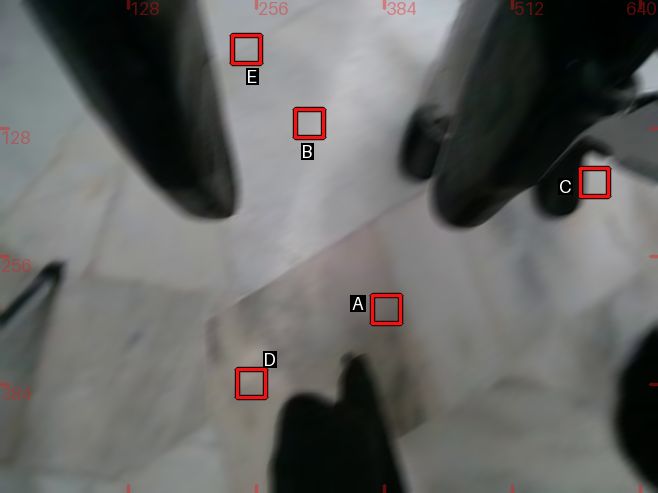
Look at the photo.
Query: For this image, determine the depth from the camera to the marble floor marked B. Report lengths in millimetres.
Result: About 599mm.
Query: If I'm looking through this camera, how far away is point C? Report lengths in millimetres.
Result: 605mm.
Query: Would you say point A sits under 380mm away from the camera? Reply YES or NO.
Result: NO
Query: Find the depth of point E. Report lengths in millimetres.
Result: Approximately 596mm.
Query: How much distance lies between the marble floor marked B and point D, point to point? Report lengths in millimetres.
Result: Somewhere around 398mm.
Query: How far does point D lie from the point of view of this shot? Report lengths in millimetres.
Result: 622mm or so.
